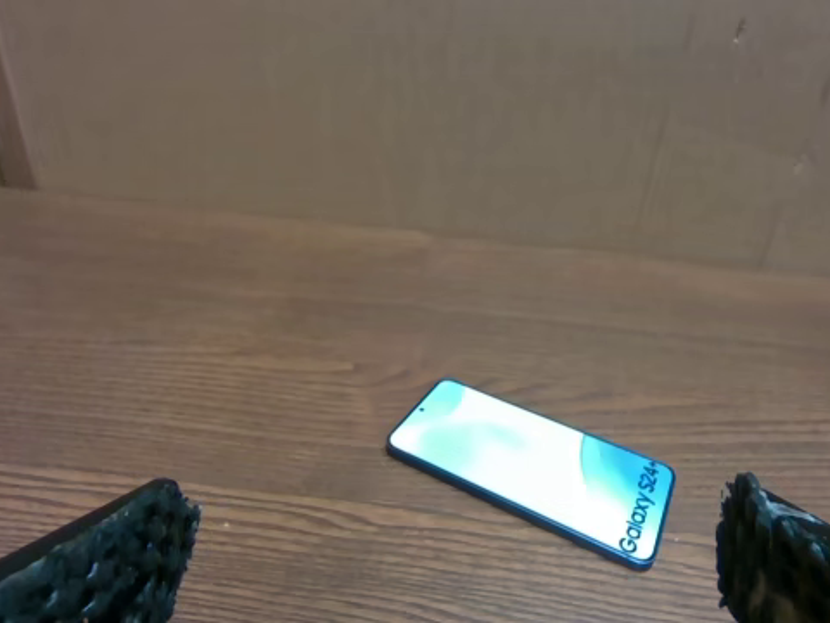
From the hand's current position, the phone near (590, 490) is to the right.
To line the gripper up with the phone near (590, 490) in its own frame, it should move 3 inches to the right and 6 inches down.
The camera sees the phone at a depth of 12 inches.
